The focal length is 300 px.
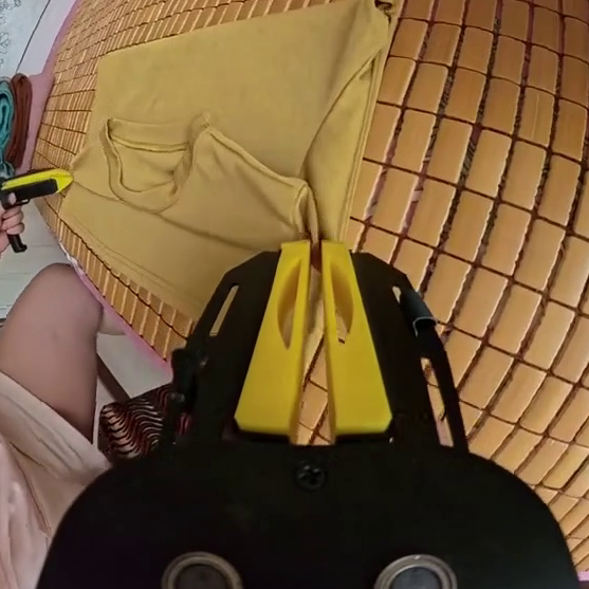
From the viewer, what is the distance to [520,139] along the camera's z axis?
0.120 m

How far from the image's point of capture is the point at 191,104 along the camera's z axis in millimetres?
223

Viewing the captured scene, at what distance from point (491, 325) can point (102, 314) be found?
591 millimetres

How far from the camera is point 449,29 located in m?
0.124

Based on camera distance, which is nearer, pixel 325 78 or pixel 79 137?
pixel 325 78

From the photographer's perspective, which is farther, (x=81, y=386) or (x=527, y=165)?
(x=81, y=386)

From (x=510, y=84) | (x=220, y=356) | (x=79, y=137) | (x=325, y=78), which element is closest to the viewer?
(x=220, y=356)

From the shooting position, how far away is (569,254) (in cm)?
11.7

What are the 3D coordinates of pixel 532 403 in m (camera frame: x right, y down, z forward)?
(0.137, 0.071, 0.136)

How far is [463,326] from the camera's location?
153mm

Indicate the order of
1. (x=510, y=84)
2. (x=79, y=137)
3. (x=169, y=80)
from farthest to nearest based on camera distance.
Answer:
(x=79, y=137) → (x=169, y=80) → (x=510, y=84)

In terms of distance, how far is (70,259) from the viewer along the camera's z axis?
1.371 feet

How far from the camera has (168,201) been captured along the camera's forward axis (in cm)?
24.3

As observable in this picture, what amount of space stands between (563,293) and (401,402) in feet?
0.447

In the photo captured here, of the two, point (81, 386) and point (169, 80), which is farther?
point (81, 386)

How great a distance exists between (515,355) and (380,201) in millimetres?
122

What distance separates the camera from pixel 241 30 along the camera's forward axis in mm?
189

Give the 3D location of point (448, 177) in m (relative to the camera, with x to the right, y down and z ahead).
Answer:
(0.088, -0.064, 0.145)

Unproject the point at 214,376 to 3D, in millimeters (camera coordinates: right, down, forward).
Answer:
(-20, 21, 72)

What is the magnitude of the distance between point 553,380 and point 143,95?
440 millimetres

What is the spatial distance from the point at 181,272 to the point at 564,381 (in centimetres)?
29.1

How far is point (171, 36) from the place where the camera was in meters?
0.255

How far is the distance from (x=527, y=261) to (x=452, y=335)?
6.0cm
